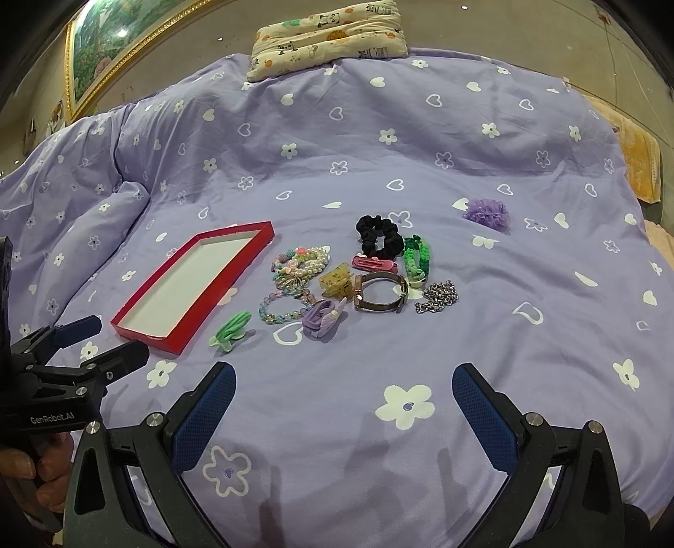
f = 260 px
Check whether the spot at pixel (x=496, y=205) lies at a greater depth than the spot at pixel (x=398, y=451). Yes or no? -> Yes
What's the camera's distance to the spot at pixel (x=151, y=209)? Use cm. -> 68.4 cm
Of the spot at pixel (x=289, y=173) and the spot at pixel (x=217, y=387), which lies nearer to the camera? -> The spot at pixel (x=217, y=387)
